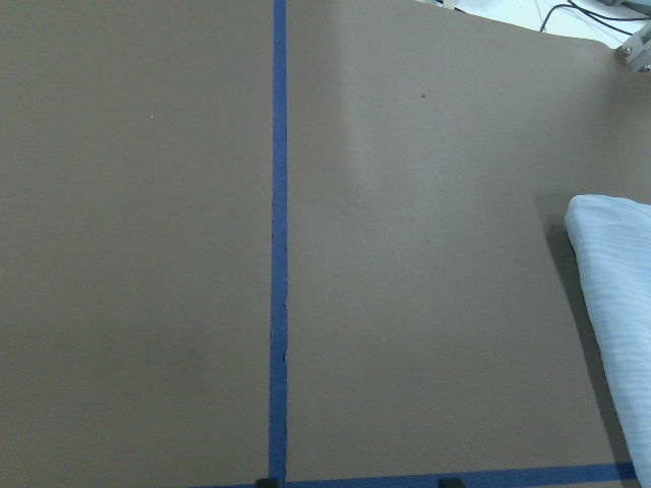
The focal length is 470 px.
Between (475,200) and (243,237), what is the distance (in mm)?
180

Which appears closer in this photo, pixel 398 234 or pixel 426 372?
pixel 426 372

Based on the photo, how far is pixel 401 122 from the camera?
0.371 m

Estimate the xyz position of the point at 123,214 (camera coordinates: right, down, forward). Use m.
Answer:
(-0.118, -0.019, 0.276)

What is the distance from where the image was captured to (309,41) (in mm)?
380

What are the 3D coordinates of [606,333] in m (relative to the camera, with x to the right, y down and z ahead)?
(0.194, 0.060, 0.327)

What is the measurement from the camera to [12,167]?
26.9 centimetres

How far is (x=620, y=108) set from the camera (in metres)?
0.465

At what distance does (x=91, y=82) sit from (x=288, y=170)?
0.456ft

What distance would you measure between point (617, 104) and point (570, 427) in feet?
1.092

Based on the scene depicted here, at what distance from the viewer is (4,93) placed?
0.286 metres

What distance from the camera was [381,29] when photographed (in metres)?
0.411

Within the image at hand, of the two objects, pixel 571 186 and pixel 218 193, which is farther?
pixel 571 186

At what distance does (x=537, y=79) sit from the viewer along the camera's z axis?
1.462 ft

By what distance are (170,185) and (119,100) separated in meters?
0.070

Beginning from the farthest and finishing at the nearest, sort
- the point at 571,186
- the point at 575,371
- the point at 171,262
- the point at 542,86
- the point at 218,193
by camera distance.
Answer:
the point at 542,86 → the point at 571,186 → the point at 575,371 → the point at 218,193 → the point at 171,262

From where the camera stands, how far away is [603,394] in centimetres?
32.1

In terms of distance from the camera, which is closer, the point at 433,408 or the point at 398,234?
the point at 433,408

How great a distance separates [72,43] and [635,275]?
433 millimetres

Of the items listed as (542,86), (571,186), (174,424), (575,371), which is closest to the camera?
(174,424)

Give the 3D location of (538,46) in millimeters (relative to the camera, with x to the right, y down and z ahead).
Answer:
(211, -200, 469)

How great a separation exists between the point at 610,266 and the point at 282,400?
0.838 feet

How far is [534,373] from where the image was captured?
312 millimetres
